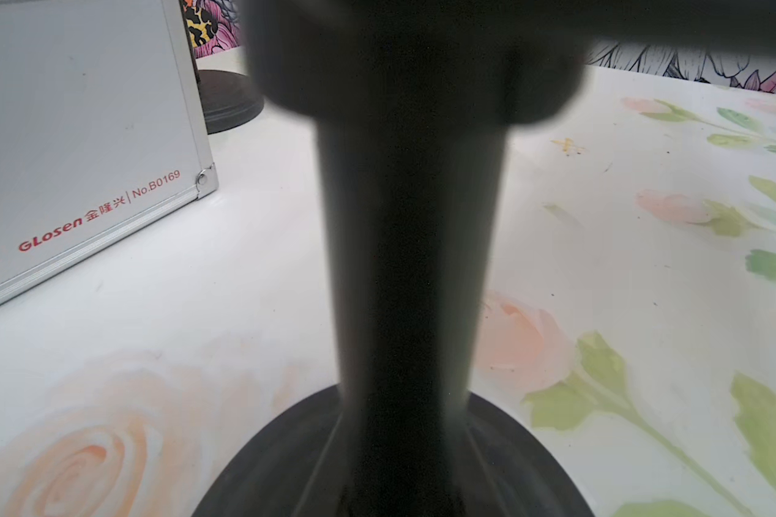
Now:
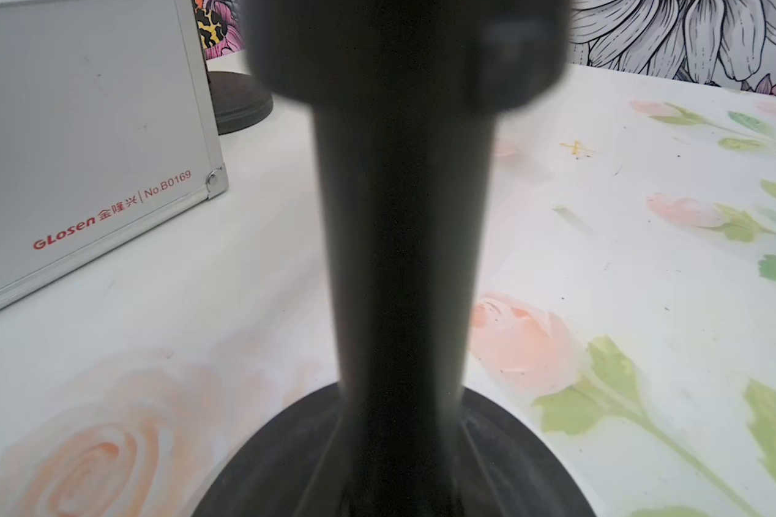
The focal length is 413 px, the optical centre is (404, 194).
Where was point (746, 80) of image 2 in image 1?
[735, 76]
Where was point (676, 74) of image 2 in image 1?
[666, 71]
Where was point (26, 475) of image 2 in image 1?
[11, 479]
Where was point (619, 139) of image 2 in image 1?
[609, 136]
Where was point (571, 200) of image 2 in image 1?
[561, 197]
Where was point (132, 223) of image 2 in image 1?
[120, 224]
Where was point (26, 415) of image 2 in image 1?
[12, 419]
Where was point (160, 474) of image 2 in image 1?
[148, 476]
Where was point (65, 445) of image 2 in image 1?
[51, 449]
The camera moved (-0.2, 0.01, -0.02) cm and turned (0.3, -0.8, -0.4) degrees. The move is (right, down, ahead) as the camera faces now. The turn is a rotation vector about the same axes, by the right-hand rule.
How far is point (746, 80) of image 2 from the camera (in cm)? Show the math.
In image 1: (735, 76)
Lens distortion: small
With the camera's turn undone = (735, 76) rotated by (-0.3, 0.8, 0.4) degrees = (745, 79)
Disparity in x = 745 - 746 = -1 px, too small to triangulate
Depth by eye ≈ 52.1 cm
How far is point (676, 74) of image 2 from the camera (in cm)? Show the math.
In image 1: (666, 71)
Lens distortion: small
With the camera's turn undone = (666, 71) rotated by (-0.3, 0.8, 0.4) degrees = (675, 74)
Disparity in x = 675 - 676 = -1 px, too small to triangulate
Depth by eye ≈ 55.5 cm
